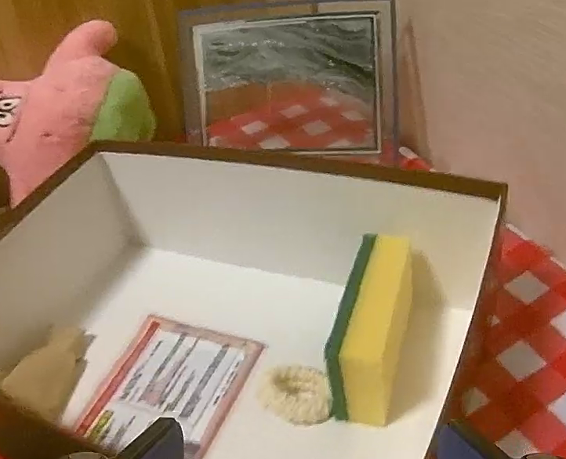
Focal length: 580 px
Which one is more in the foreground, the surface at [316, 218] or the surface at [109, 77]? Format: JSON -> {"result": "surface at [316, 218]"}
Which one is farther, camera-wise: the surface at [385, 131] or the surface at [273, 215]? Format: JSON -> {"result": "surface at [385, 131]"}
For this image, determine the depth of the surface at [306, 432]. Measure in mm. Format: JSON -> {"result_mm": 355}
